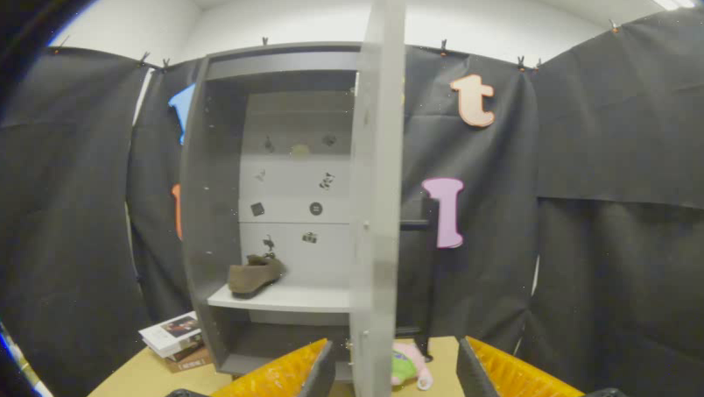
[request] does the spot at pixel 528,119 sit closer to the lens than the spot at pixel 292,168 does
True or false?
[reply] False.
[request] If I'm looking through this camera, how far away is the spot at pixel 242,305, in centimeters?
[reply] 20.9 cm.
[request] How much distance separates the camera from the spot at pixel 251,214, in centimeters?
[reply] 30.1 cm.
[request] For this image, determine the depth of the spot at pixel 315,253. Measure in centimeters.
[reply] 29.6 cm.
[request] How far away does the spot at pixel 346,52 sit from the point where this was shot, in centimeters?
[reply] 22.4 cm.
